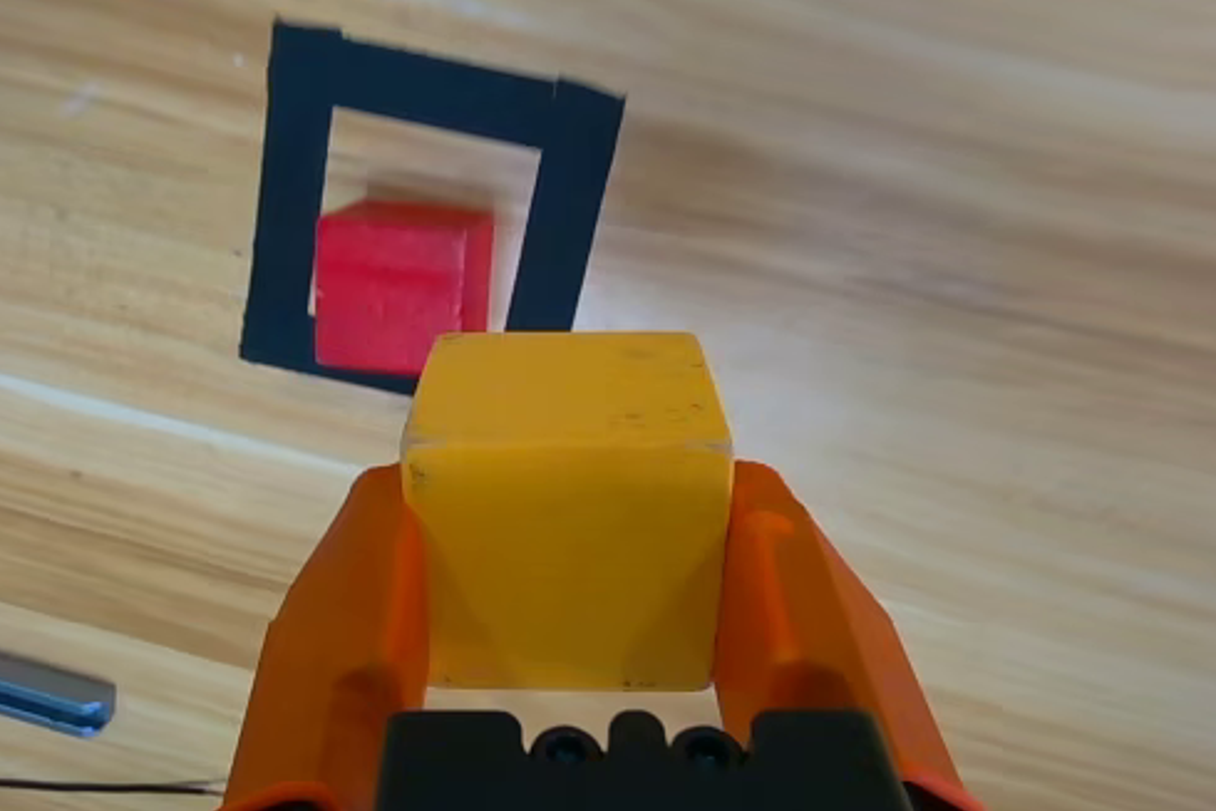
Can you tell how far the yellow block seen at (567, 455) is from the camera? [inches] 4.8 in
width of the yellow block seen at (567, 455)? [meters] 0.041 m
